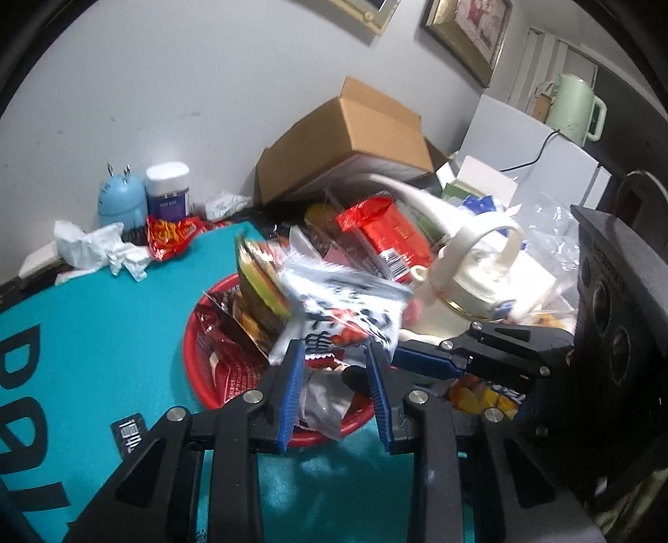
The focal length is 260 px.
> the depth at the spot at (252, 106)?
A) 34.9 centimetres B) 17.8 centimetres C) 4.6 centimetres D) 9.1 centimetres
A) 34.9 centimetres
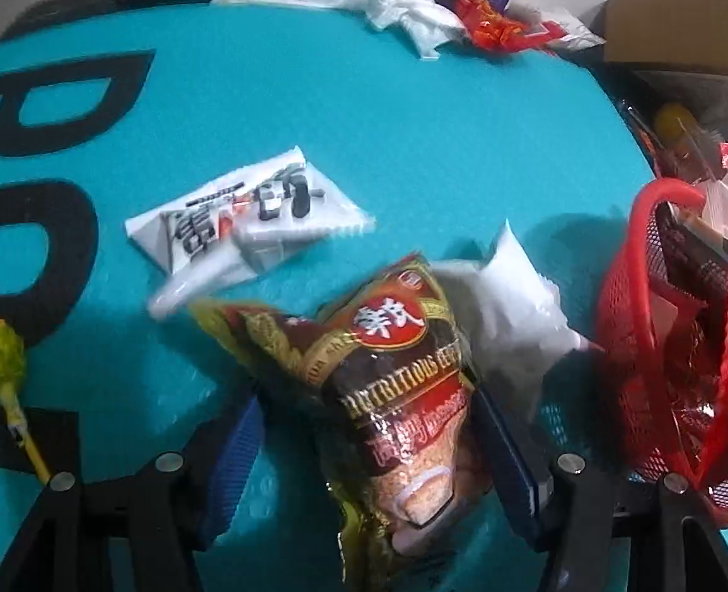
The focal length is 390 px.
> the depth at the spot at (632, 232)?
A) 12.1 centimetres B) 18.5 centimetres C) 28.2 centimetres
A) 12.1 centimetres
